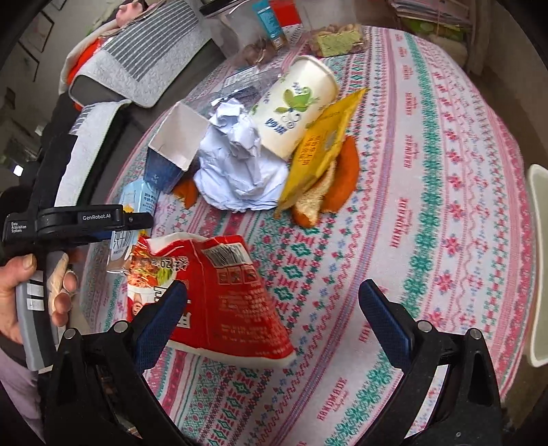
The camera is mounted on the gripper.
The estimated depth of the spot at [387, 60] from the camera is 20 cm.
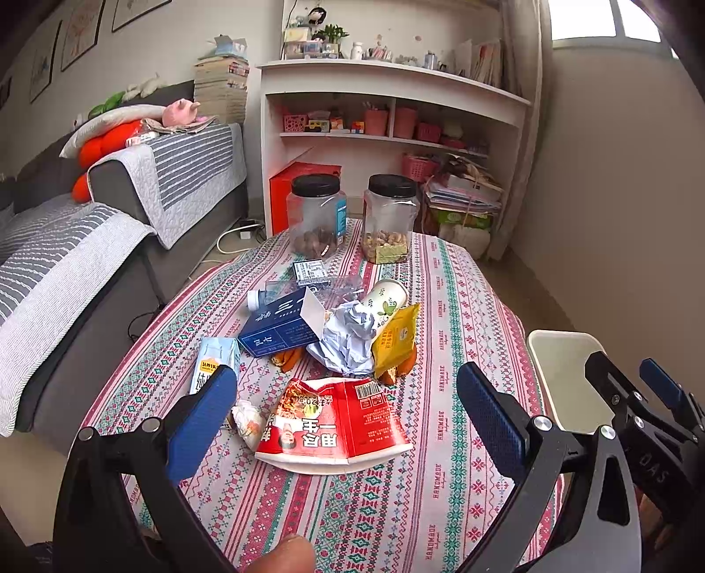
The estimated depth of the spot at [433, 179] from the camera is 104 cm.
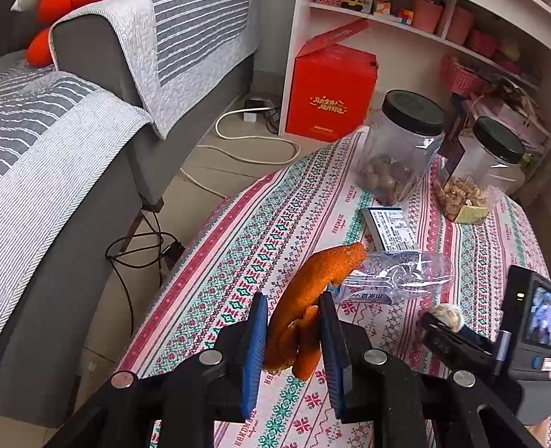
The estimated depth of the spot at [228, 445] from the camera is 21 cm.
